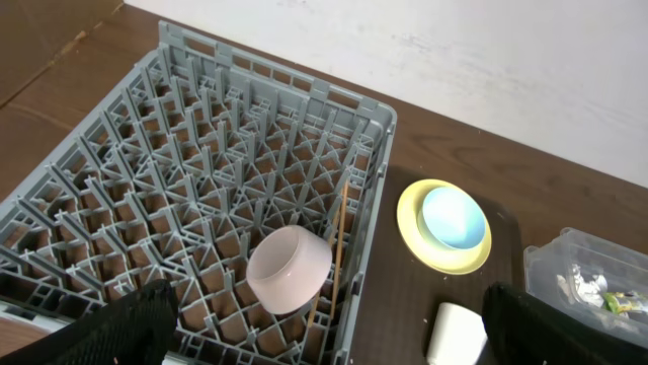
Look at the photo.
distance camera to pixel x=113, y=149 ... 52.7 cm
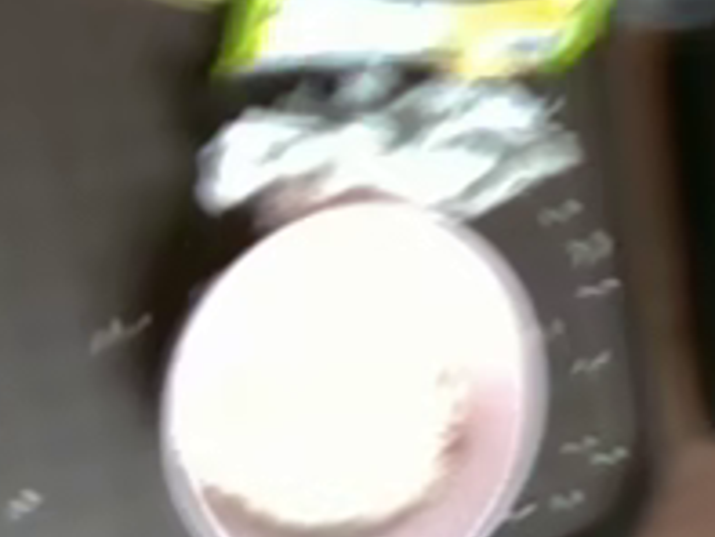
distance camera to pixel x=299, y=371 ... 38.8 cm
